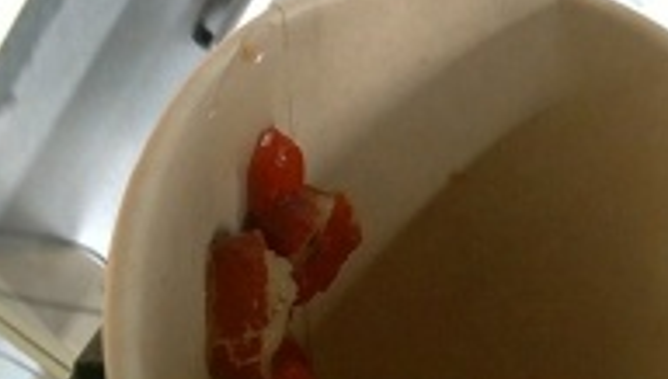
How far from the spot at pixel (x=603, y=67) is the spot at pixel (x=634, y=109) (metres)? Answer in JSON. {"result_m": 0.007}
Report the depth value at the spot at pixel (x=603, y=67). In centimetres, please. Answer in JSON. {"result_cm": 9.7}
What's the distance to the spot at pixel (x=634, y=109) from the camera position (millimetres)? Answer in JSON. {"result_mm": 96}
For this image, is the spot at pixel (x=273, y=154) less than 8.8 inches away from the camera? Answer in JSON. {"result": true}
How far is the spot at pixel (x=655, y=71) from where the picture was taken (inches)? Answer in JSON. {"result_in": 3.6}
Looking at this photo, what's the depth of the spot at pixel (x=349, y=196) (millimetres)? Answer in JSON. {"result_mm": 122}
